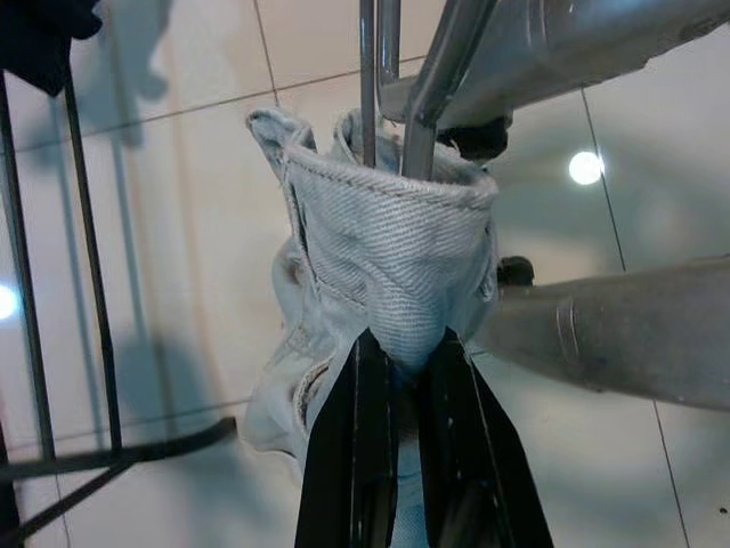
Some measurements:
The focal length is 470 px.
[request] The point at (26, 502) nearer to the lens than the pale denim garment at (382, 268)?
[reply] No.
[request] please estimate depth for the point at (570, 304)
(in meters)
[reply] Roughly 0.305 m.
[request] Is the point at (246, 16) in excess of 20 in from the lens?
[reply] Yes.
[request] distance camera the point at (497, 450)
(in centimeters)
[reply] Roughly 7.1 cm.
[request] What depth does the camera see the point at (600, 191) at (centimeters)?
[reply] Roughly 79.6 cm.
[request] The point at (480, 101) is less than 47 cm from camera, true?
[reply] Yes.
